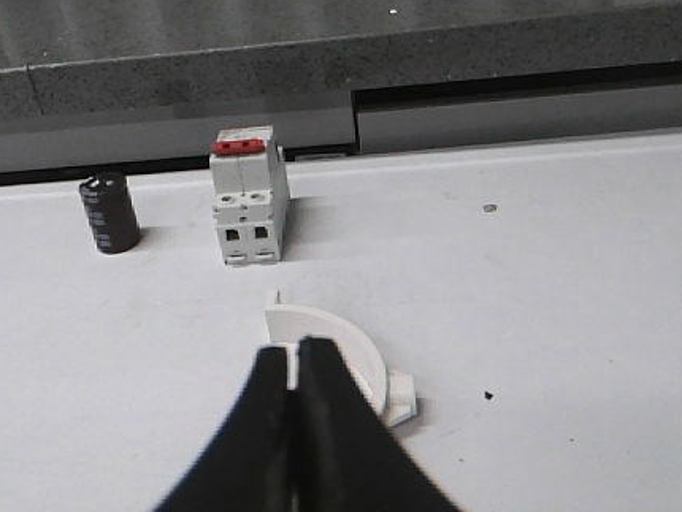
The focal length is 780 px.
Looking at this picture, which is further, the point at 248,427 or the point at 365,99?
the point at 365,99

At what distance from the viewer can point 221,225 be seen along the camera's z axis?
18.15 inches

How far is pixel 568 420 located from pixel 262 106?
0.321m

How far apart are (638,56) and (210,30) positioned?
0.977 feet

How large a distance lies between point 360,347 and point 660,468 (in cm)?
13.1

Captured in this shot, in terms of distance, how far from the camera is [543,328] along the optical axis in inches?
15.83

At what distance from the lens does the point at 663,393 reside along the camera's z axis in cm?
35.8

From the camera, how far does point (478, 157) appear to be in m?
0.562

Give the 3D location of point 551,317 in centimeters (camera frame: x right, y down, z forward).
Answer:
(10.6, 3.1, 40.8)

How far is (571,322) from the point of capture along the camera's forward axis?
1.323ft

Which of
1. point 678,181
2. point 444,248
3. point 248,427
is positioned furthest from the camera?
point 678,181

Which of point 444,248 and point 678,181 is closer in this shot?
point 444,248

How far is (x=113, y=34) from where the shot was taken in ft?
1.930

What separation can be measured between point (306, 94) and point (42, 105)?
7.60 inches

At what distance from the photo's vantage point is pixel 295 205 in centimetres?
53.3

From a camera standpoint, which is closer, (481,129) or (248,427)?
(248,427)

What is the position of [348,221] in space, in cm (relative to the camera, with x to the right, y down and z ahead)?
(0.5, -2.3, 50.8)

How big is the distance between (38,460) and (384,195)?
10.78 inches

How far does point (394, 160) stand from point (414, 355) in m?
0.212

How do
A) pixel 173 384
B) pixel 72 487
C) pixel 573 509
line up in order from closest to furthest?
pixel 573 509 < pixel 72 487 < pixel 173 384

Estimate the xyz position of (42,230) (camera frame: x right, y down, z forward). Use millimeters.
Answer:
(-210, -18, 540)

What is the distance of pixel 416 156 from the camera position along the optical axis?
0.575 metres

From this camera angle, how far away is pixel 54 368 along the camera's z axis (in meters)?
0.414
